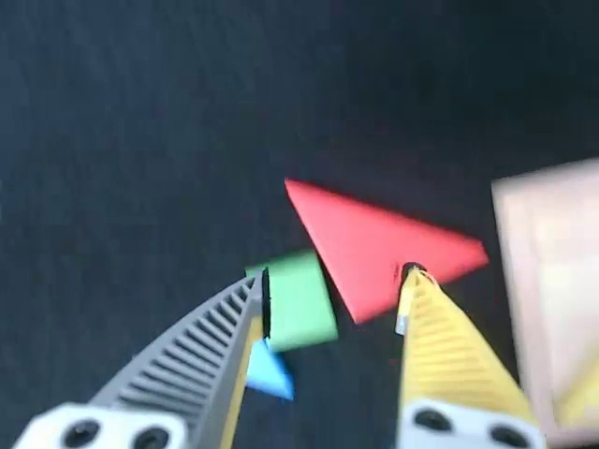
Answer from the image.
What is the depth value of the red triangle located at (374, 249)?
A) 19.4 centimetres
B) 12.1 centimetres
A
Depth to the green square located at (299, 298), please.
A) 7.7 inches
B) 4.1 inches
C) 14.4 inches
A
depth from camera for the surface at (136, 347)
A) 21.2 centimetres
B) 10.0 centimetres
A
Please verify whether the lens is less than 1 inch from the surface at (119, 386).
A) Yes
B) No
B
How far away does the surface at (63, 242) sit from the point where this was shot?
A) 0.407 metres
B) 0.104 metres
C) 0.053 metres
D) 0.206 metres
D
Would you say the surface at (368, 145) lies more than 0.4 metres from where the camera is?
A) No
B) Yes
A
